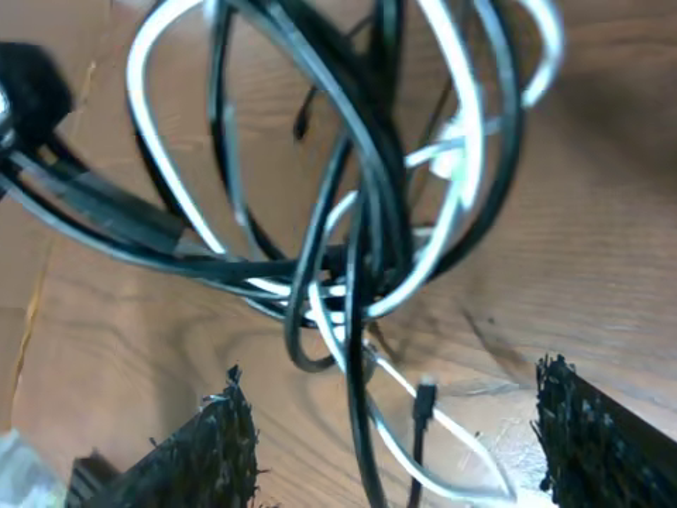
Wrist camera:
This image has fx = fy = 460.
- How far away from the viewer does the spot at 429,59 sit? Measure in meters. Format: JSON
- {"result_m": 0.327}
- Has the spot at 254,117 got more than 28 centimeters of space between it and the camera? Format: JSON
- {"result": true}
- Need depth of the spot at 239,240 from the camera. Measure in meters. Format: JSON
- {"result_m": 0.453}
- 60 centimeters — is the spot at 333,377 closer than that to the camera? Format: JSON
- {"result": true}
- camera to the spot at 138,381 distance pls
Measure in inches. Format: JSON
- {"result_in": 21.4}
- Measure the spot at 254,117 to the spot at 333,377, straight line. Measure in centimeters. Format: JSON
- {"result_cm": 27.9}
